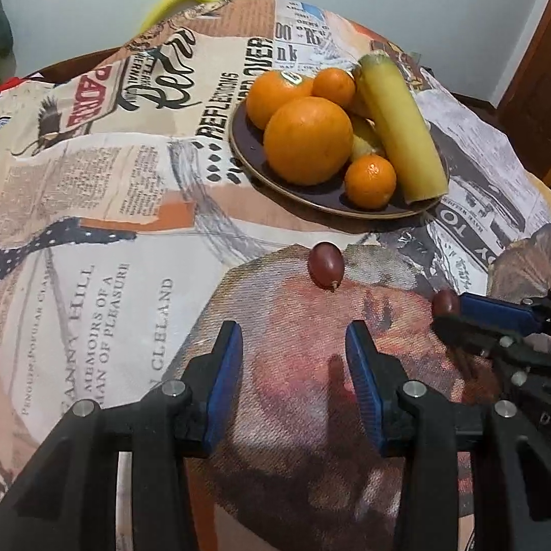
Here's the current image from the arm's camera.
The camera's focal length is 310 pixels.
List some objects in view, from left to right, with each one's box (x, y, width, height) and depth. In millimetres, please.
- dark round plate: [230, 102, 209, 118], 227 mm
- orange fruit: [246, 70, 67, 60], 211 mm
- orange fruit: [264, 97, 90, 89], 185 mm
- orange fruit: [312, 68, 44, 40], 195 mm
- orange fruit: [344, 154, 53, 56], 194 mm

